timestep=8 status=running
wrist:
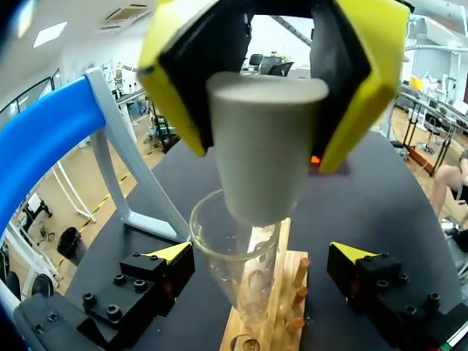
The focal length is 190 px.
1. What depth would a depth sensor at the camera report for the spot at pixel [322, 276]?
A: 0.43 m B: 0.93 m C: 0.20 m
C
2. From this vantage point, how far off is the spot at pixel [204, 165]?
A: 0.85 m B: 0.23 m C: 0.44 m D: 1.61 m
C
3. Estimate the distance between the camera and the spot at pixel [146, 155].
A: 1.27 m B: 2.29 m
B
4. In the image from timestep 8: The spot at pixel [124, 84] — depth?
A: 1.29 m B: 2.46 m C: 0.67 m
B
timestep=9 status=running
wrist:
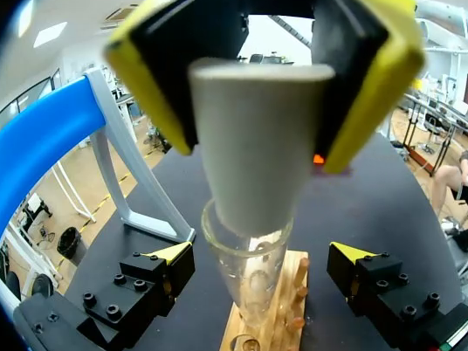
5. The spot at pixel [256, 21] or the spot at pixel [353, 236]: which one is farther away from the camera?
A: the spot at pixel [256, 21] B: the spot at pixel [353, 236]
A
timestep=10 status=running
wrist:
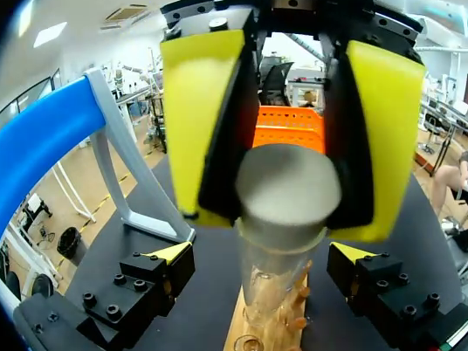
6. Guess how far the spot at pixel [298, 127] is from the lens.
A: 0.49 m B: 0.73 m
A
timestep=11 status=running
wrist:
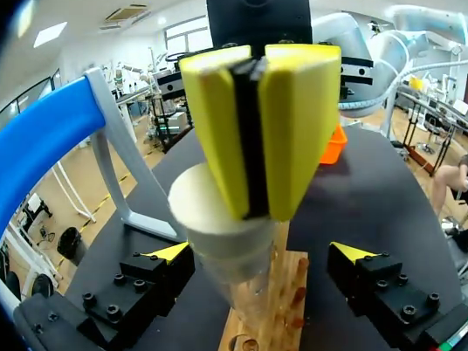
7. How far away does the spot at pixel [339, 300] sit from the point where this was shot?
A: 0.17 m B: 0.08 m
A
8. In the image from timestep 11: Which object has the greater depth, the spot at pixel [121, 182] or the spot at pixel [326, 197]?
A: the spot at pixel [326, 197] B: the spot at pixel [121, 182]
B
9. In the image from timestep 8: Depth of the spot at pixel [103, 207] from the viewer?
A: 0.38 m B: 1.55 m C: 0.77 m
B
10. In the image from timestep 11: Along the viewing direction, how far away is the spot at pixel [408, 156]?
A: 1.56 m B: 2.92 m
A
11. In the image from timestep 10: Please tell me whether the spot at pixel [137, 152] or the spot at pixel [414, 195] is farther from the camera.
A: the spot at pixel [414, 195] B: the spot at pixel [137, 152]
A
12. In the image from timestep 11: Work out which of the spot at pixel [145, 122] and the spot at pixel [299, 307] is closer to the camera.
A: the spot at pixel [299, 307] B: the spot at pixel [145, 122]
A
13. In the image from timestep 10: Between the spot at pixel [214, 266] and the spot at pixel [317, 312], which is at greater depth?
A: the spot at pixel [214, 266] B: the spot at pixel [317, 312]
A
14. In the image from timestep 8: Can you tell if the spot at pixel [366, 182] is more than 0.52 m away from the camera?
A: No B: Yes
A
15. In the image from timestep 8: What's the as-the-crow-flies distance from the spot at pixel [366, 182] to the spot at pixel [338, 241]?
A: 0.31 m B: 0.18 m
B
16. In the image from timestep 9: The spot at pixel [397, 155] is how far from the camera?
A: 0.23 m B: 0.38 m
B
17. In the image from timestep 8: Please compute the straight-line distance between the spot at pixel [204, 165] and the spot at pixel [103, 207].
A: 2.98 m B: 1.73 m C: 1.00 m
B
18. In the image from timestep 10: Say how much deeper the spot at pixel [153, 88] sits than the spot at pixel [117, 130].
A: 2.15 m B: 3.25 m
A
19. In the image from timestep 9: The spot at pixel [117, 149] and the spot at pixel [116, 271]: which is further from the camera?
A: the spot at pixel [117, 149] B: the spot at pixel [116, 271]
B
